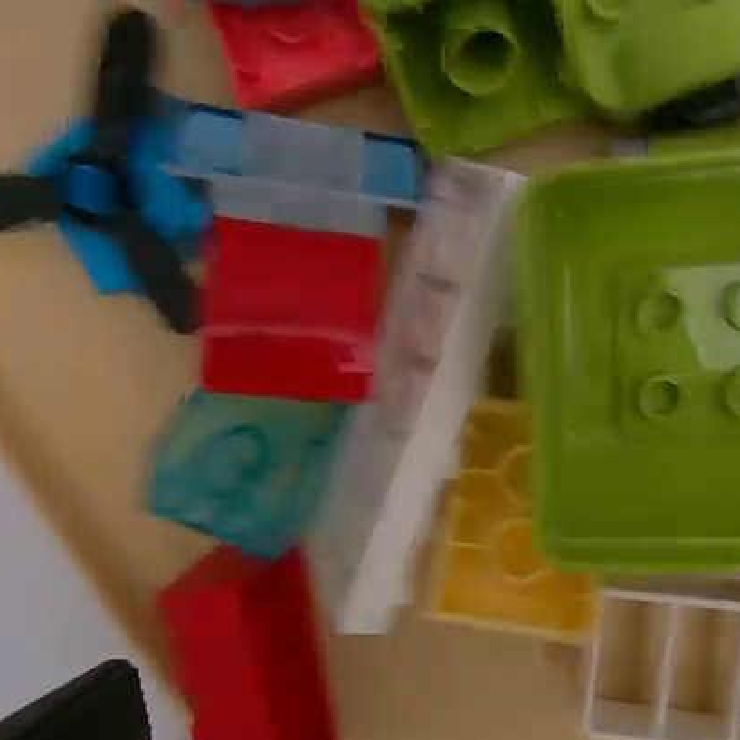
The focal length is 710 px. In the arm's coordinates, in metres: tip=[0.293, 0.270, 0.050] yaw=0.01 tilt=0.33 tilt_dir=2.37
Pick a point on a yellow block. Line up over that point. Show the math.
Yellow block: at (500, 561)
Where the gripper would land: (519, 564)
Error right in the picture ≈ -0.004 m
Error up in the picture ≈ 0.000 m
Picture right, in the arm's axes = (cos(yaw), sin(yaw)) = (cos(0.01), sin(0.01)) = (1.000, 0.010)
Picture up, in the arm's axes = (-sin(yaw), cos(yaw)) = (-0.010, 1.000)
Move = error right × picture right + error up × picture up = -0.004 × (1.000, 0.010) + 0.000 × (-0.010, 1.000) = (-0.004, 0.000) m
New position = tip + move = (0.293, 0.270) + (-0.004, 0.000) = (0.289, 0.270) m
Distance to move = √((-0.004)² + 0.000²) = 0.004 m
Lined up already (within 0.02 m)? 0.004 < 0.02, so yes
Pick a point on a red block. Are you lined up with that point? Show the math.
Red block: at (256, 697)
Where the gripper would land: (519, 564)
Error right in the picture ≈ -0.058 m
Error up in the picture ≈ -0.036 m
Picture right, in the arm's axes = (cos(yaw), sin(yaw)) = (cos(0.01), sin(0.01)) = (1.000, 0.010)
Picture up, in the arm's axes = (-sin(yaw), cos(yaw)) = (-0.010, 1.000)
Move = error right × picture right + error up × picture up = -0.058 × (1.000, 0.010) + (-0.036) × (-0.010, 1.000) = (-0.058, -0.037) m
New position = tip + move = (0.293, 0.270) + (-0.058, -0.037) = (0.235, 0.233) m
Distance to move = √((-0.058)² + (-0.037)²) = 0.069 m
Lined up (within 0.02 m)? 0.069 ≥ 0.02, so no
